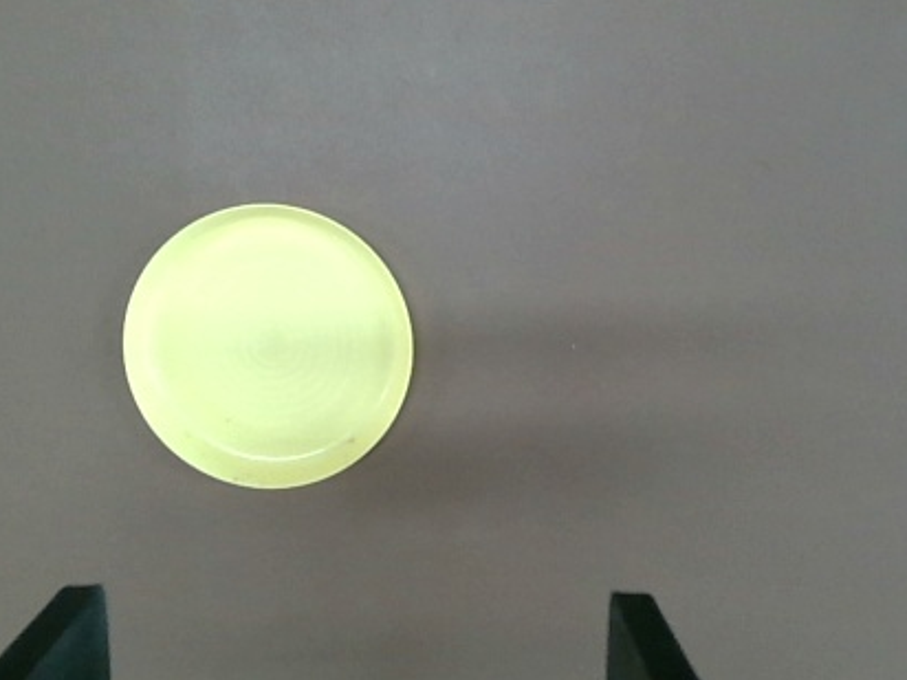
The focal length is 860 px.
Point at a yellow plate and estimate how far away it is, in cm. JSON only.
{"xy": [269, 346], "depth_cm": 55.9}
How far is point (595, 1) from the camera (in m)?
0.536
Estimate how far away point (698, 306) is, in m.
0.559
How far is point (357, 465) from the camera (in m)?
0.572
